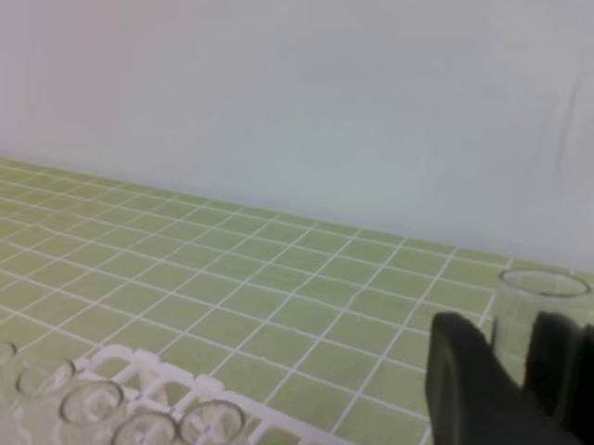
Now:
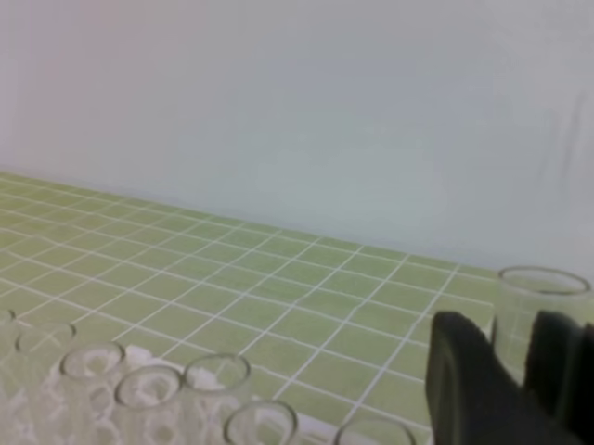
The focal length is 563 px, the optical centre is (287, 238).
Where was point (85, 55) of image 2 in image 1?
[77, 38]
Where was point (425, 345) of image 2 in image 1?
[423, 332]
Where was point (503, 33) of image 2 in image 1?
[500, 16]
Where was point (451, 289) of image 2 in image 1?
[448, 274]
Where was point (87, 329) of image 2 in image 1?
[89, 322]
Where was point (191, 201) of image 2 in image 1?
[189, 186]
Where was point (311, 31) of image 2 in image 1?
[305, 14]
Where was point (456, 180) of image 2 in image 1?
[453, 164]
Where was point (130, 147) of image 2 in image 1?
[126, 132]
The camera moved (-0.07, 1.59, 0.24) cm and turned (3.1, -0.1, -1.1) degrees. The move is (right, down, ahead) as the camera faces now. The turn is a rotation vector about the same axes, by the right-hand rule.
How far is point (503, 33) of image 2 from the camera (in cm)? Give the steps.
In image 1: (500, 16)
Lens distortion: small
Corrected for the turn = (500, 16) rotated by (-3.1, 0.1, 1.1) degrees = (501, 54)
Parallax in y = 54 − 33 = 21 px
Pixels from centre = 54 − 238 = -184 px
Depth = (focal length × move down − pixels from centre × move ahead) / parallax = (563 × 1.59 − (-184) × 0.24) / 21 = (895.17 − (-44.16)) / 21 = 939.33 / 21 = 44.7 cm
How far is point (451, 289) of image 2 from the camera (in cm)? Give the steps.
In image 1: (448, 274)
Lens distortion: small
Corrected for the turn = (448, 274) rotated by (-3.1, 0.1, 1.1) degrees = (449, 308)
Parallax in y = 308 − 289 = 19 px
Pixels from centre = 308 − 238 = 70 px
Depth = (focal length × move down − pixels from centre × move ahead) / parallax = (563 × 1.59 − 70 × 0.24) / 19 = (895.17 − 16.8) / 19 = 878.37 / 19 = 46.2 cm
